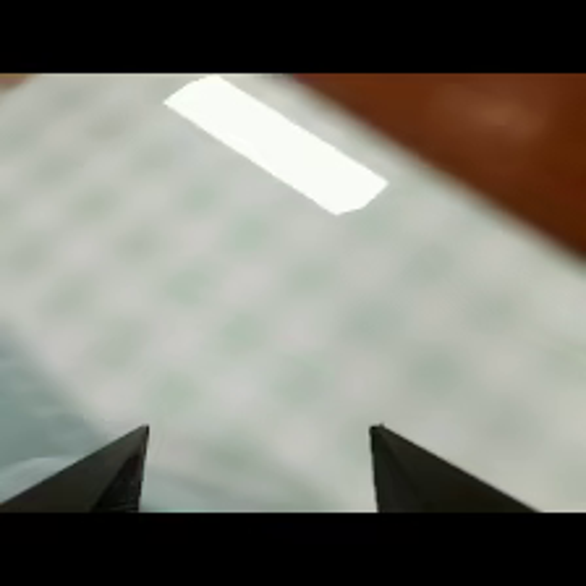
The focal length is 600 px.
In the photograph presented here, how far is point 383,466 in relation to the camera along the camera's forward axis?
0.595 ft

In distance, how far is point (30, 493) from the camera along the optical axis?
140 mm

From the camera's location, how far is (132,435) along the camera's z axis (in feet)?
0.598

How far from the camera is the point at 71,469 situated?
15.4 centimetres

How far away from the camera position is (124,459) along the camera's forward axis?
165mm

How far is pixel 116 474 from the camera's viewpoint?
159 millimetres

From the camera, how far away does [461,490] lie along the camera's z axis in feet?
0.468
